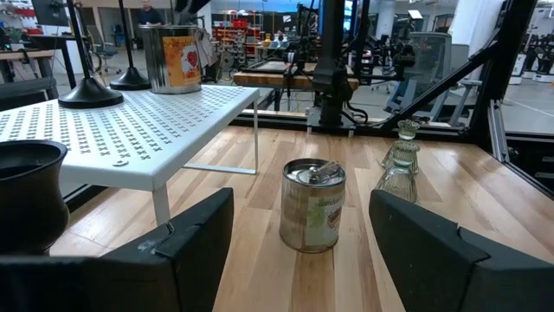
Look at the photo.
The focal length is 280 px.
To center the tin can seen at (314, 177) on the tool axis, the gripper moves 29 mm right and 72 mm down.
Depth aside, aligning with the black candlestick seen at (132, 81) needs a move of 240 mm left and 19 mm up.
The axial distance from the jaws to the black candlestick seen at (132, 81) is 348 mm.
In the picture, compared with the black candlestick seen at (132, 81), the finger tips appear lower.
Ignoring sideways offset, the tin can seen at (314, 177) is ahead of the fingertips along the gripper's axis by 194 mm.
